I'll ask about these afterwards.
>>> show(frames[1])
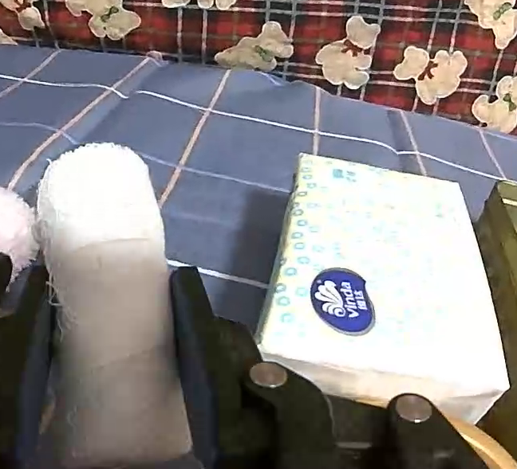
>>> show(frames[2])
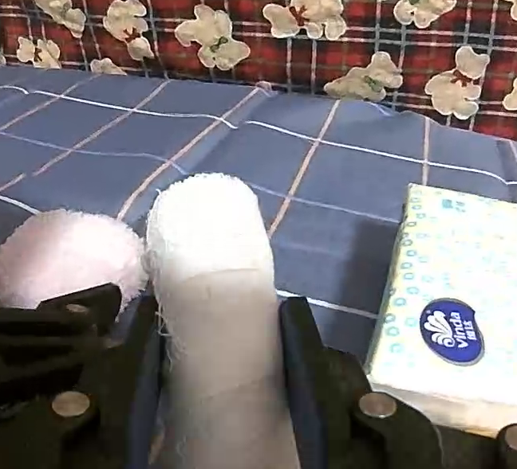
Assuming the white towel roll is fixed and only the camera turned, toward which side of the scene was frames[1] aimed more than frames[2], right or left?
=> right
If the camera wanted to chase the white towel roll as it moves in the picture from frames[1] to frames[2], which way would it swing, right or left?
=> right
